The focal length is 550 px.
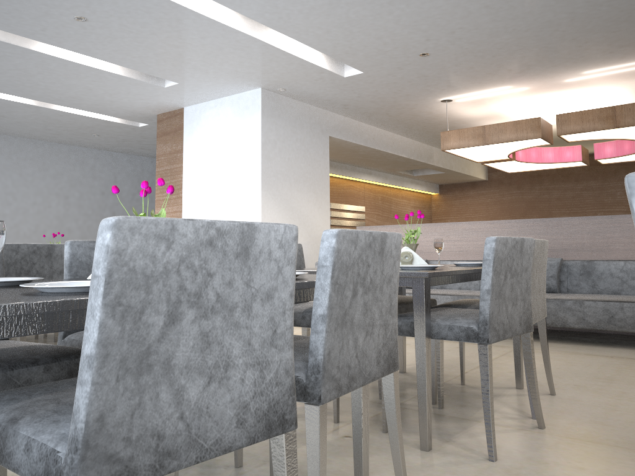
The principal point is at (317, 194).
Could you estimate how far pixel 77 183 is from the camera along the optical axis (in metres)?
8.99

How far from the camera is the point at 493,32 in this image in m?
4.51

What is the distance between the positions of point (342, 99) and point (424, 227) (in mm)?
1804

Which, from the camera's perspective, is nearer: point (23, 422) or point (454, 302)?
point (23, 422)

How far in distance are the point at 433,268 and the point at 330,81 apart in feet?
12.5

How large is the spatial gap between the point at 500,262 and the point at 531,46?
3468mm

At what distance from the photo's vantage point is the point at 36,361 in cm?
136

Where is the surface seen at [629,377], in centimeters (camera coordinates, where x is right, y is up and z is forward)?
(173, -102, 304)

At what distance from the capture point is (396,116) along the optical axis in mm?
7253

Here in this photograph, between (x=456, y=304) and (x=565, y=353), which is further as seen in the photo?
(x=565, y=353)

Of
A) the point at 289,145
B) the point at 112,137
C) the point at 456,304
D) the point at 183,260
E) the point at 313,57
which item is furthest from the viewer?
the point at 112,137

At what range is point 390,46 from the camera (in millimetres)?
4789

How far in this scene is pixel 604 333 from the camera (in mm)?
4695

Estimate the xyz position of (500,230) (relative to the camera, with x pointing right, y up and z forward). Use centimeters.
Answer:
(177, -35, 530)

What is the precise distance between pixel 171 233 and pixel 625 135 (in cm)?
607

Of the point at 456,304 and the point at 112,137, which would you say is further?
the point at 112,137

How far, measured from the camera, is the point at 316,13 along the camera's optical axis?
412 cm

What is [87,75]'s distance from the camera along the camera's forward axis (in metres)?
5.50

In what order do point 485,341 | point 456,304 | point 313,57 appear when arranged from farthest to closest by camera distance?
point 313,57 > point 456,304 > point 485,341

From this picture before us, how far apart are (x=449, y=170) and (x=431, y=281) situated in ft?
26.6

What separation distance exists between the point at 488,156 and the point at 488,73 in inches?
64.8

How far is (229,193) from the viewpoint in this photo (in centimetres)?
611

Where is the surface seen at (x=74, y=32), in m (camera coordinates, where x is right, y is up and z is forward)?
(-1.96, 1.31, 4.43)
